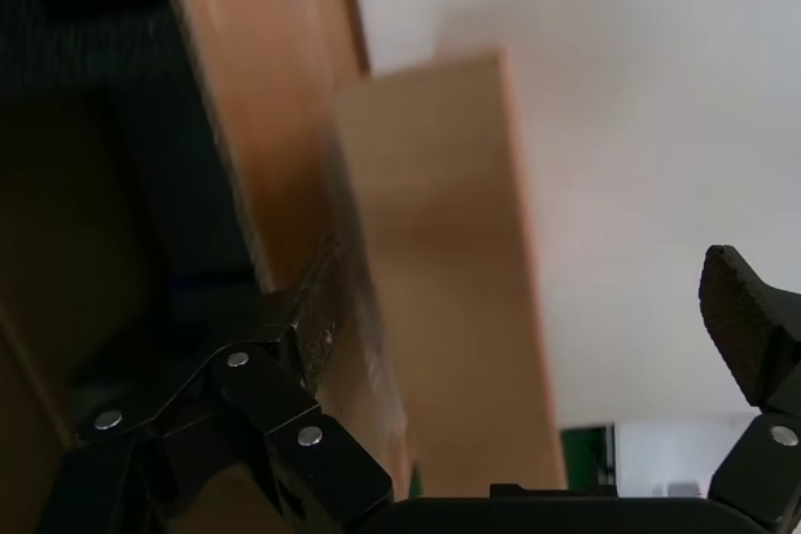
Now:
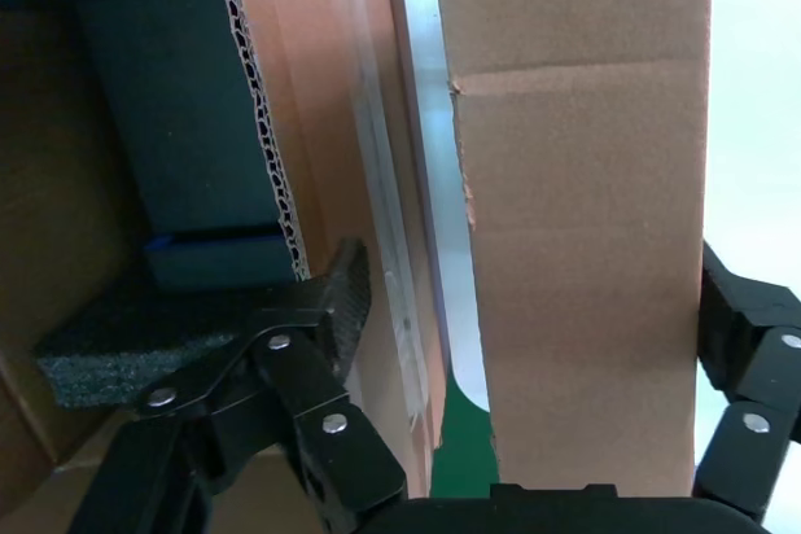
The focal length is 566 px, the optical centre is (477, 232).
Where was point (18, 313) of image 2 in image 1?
[56, 347]
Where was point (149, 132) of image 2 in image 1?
[165, 186]
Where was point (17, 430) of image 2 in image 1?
[55, 450]
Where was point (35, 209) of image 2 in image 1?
[69, 257]
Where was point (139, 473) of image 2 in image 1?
on the gripper
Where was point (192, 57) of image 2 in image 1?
[200, 121]
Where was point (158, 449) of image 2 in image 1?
on the gripper
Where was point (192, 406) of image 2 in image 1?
on the gripper
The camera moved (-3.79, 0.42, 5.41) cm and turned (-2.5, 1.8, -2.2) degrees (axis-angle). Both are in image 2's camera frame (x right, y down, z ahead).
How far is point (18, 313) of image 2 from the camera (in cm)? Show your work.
Match in image 1: (56, 347)
Lens distortion: small
Corrected for the turn = (56, 347) rotated by (2.5, -1.8, 2.2) degrees = (27, 307)
Shift in x = 27 - 18 = 9 px, too small to triangulate
Estimated depth: about 38.8 cm
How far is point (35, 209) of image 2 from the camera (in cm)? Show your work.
Match in image 1: (69, 257)
Lens distortion: small
Corrected for the turn = (69, 257) rotated by (2.5, -1.8, 2.2) degrees = (41, 216)
Shift in y = 216 - 209 = 7 px, too small to triangulate
Estimated depth: about 40.3 cm
